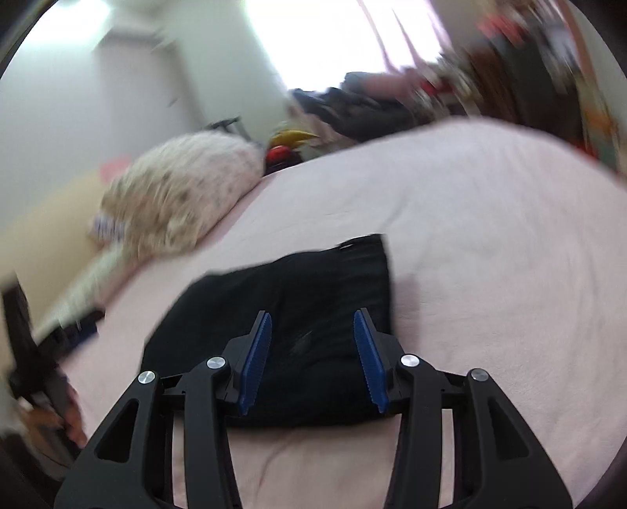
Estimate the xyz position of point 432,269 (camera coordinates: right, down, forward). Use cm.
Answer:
(14.7, 1.9, 27.1)

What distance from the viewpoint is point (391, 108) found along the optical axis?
1290 millimetres

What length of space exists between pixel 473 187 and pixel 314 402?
1.507 feet

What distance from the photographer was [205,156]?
0.746 meters

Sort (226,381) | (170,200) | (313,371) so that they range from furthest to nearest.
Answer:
1. (170,200)
2. (313,371)
3. (226,381)

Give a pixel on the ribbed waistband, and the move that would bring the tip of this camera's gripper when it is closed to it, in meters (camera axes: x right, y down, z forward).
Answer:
(364, 250), offset (0.052, -0.040, 0.119)

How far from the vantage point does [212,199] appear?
0.698 meters

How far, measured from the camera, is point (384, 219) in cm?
41.7

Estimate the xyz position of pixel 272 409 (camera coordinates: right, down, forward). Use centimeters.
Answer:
(-3.0, 11.5, 15.0)

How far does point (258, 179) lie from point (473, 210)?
0.935 m

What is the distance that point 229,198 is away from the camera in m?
0.811

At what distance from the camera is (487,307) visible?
0.630 ft

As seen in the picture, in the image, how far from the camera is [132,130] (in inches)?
51.70

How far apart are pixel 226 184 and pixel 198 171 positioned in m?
0.123

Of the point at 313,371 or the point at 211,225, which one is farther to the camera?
the point at 211,225

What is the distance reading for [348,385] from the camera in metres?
0.143

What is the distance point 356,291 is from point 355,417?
10.9 centimetres

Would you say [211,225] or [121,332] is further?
[211,225]
